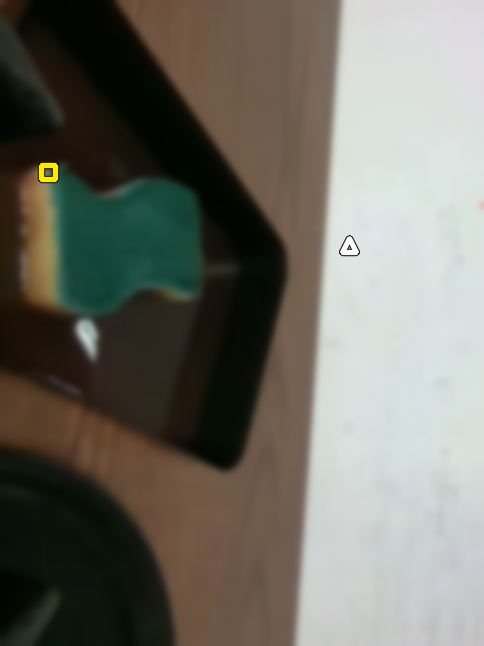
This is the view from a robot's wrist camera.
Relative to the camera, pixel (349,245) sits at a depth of 61.1 centimetres.
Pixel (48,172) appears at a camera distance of 26.8 centimetres.
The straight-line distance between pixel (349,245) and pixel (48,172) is 40.1 centimetres.
